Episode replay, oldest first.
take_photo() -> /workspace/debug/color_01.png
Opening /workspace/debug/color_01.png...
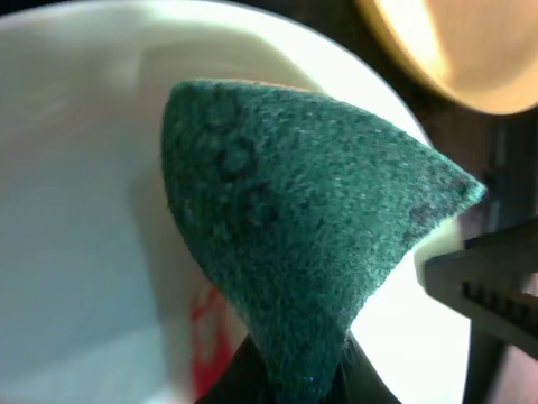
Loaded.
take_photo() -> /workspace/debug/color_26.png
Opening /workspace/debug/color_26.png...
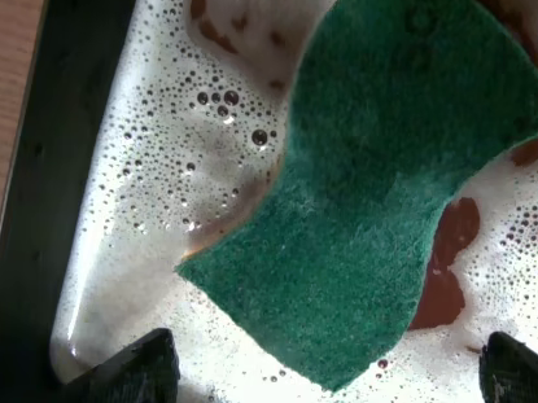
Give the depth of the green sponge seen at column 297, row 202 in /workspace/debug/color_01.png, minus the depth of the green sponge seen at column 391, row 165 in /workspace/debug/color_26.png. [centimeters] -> -4.2
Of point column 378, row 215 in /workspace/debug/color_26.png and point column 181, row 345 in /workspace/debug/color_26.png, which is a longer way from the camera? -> point column 181, row 345 in /workspace/debug/color_26.png
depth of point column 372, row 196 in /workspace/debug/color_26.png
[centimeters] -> 11.7
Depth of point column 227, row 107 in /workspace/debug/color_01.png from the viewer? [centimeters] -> 7.6
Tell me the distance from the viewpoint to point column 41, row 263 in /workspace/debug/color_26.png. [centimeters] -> 14.2
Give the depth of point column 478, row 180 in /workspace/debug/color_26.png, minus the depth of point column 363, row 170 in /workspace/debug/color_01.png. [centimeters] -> 5.8
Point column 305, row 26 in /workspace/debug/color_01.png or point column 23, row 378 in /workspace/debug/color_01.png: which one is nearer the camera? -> point column 23, row 378 in /workspace/debug/color_01.png
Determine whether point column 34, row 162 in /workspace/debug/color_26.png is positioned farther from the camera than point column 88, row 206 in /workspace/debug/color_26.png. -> No
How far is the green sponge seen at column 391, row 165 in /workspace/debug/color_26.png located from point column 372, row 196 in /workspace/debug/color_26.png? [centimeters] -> 1.0
